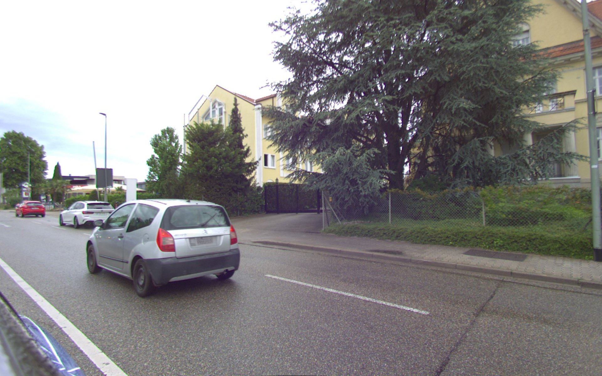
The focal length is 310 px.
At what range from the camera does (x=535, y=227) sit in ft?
27.9

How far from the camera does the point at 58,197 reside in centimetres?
4484

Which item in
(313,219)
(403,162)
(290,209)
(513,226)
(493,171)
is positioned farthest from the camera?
(290,209)

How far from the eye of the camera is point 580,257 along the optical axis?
706cm

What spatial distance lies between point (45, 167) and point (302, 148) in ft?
295

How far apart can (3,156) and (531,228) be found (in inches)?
3911

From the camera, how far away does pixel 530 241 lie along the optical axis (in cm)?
771

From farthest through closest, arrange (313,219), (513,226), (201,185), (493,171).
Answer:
(201,185), (313,219), (493,171), (513,226)

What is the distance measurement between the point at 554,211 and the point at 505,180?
110 inches

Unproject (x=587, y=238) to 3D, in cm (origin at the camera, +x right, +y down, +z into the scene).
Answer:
(649, 113, 697)

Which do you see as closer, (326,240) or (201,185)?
(326,240)

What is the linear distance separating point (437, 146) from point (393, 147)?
218 cm

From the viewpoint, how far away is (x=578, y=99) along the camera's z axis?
17196 mm

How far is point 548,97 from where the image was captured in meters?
9.76

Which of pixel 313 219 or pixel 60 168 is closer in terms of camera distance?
pixel 313 219

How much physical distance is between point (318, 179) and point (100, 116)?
902 inches

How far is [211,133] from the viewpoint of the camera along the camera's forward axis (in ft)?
60.9

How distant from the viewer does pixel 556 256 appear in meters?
7.33

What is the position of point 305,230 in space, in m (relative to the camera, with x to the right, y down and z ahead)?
(0.41, 1.80, 13.21)

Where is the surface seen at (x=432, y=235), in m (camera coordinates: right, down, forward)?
(4.00, 1.38, 9.18)

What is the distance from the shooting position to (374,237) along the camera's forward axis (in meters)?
10.5

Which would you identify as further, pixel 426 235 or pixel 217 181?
pixel 217 181

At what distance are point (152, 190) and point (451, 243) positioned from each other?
142 ft
